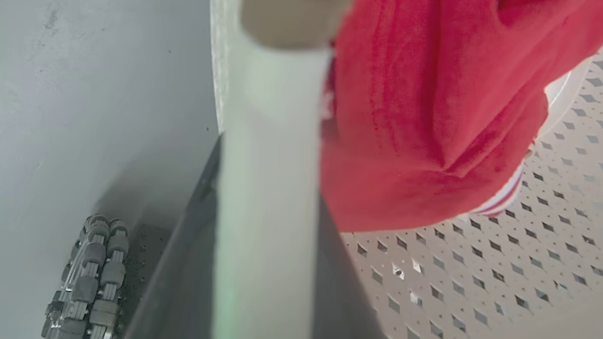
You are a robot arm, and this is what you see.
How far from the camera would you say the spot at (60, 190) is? 0.43 metres
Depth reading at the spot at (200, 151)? 0.46 metres
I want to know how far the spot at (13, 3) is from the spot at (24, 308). 0.37 metres
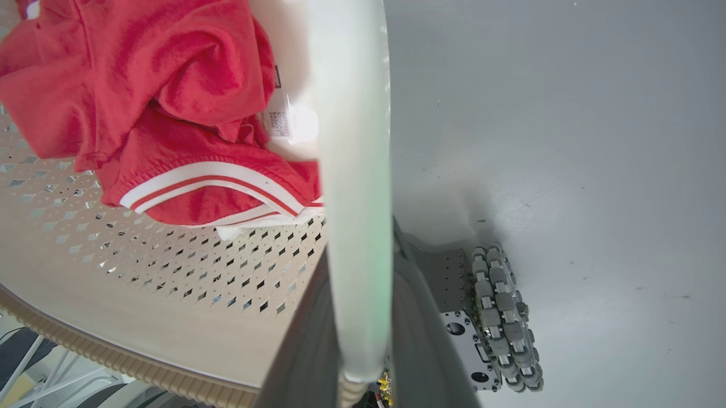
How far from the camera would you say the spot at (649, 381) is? 0.50 metres
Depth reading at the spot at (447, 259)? 0.48 metres
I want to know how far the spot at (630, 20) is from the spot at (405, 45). 0.26 metres
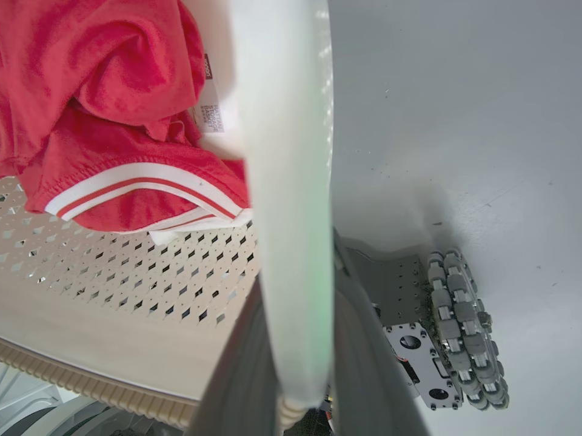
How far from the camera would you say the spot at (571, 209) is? 0.37 metres
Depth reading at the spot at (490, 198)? 0.40 metres
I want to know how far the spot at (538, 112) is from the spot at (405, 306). 0.29 metres
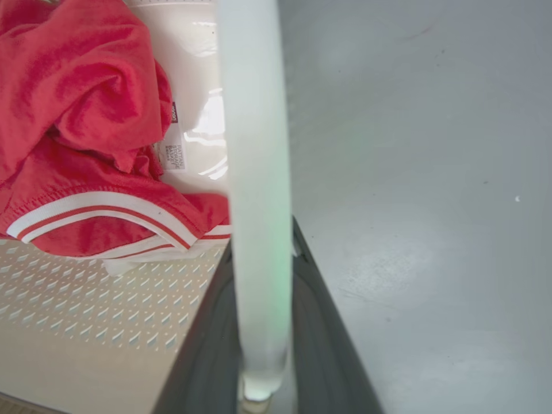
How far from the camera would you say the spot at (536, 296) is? 0.23 metres
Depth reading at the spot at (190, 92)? 0.22 metres
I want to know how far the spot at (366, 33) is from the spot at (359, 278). 0.19 metres
